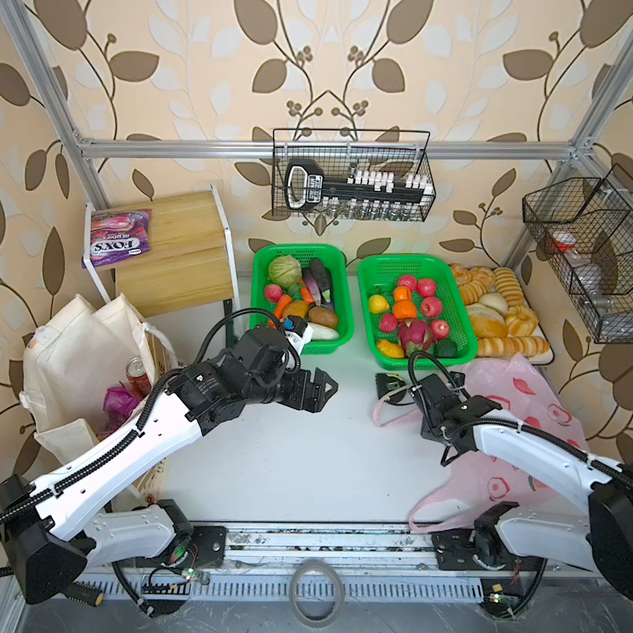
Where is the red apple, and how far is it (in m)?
(432, 308), 1.068 m
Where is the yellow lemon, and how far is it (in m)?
(377, 304), 1.091 m
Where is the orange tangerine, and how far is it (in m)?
(404, 309), 1.062 m
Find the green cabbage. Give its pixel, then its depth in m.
(285, 269), 1.117 m
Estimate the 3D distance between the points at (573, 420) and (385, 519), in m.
0.468
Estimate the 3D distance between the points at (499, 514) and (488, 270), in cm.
73.7
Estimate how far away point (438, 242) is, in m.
1.170
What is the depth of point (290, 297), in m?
1.126
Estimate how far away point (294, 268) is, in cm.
112.7
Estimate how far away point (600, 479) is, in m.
0.448
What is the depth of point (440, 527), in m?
0.748
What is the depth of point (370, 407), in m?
0.931
